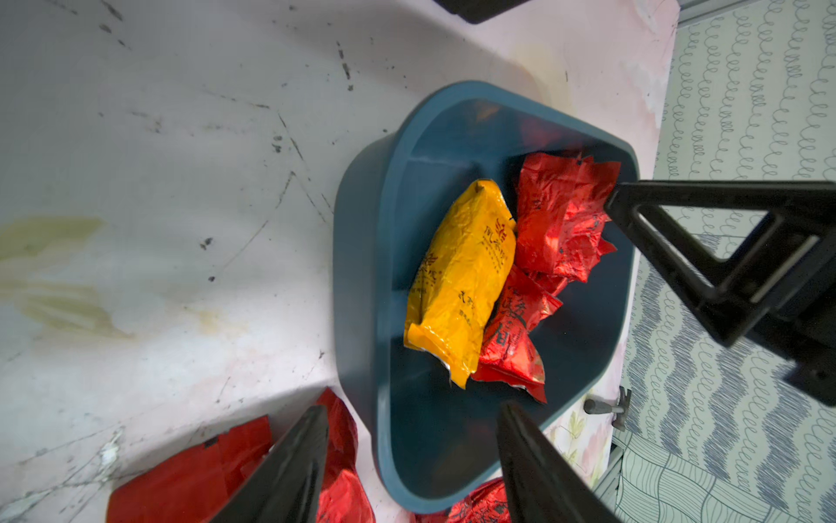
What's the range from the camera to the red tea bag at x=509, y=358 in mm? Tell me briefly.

It's roughly 188mm from the lens.

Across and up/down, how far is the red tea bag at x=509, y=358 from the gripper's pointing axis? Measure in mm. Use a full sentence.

It's 62mm to the right and 52mm down in the gripper's frame.

